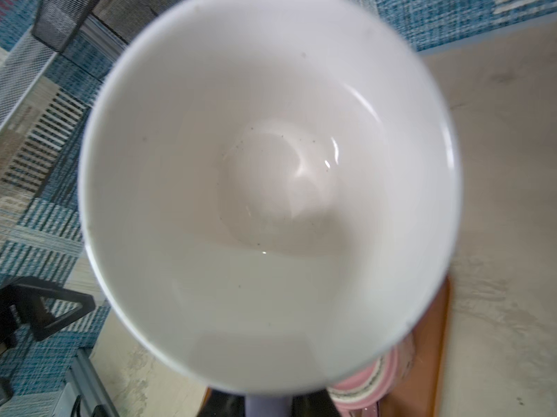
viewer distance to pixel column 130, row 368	48.4 cm
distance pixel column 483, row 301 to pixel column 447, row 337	4.8 cm
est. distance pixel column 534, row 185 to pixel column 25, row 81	87.7 cm
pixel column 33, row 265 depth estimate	54.5 cm
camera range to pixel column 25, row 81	48.3 cm
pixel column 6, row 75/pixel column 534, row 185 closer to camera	pixel column 534, row 185
